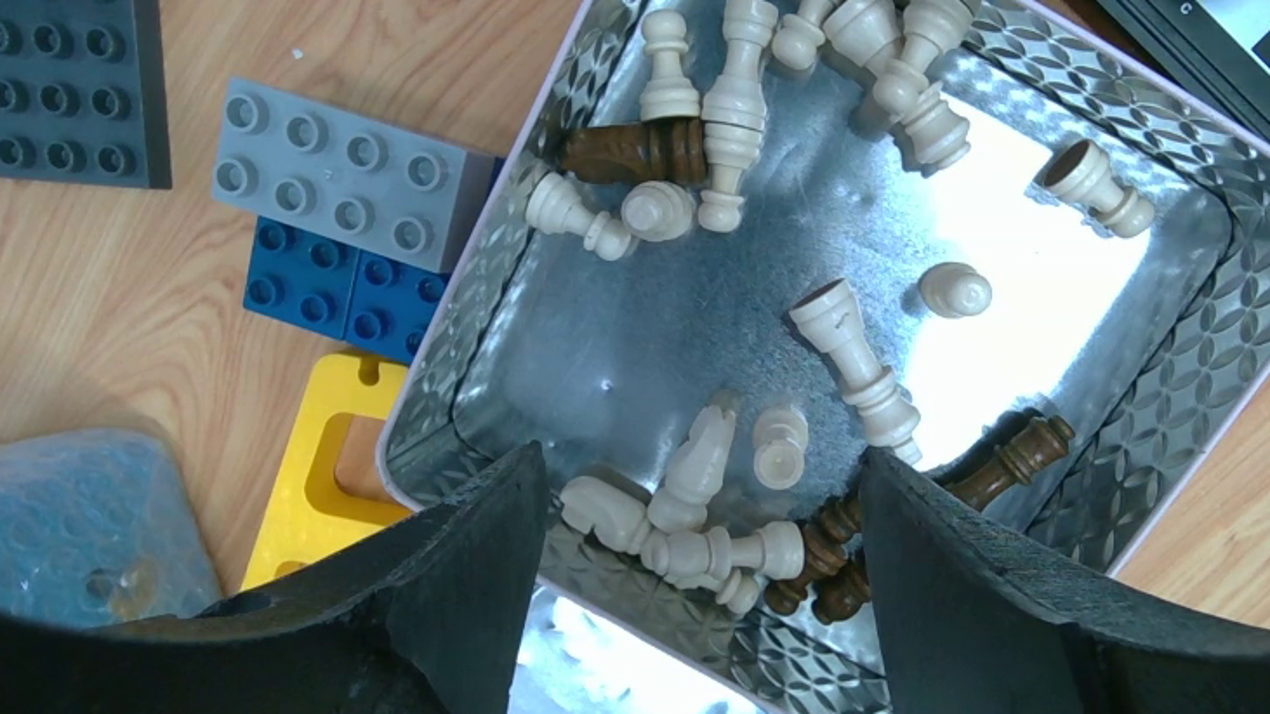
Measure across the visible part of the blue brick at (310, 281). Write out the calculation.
True span ≈ 3.1 cm
Edges: (251, 262), (351, 295)
Apparent span = √((351 - 251)² + (295 - 262)²) = 105 px
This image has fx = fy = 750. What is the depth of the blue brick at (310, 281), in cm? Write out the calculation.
Depth = focal length · true span / apparent span = 750 · 3.1 / 105 = 22.1 cm
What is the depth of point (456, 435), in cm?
23.2
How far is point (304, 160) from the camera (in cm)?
18.7
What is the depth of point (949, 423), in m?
0.220
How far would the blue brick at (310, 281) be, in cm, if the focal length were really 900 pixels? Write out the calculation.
Depth = focal length · true span / apparent span = 900 · 3.1 / 105 = 26.6 cm
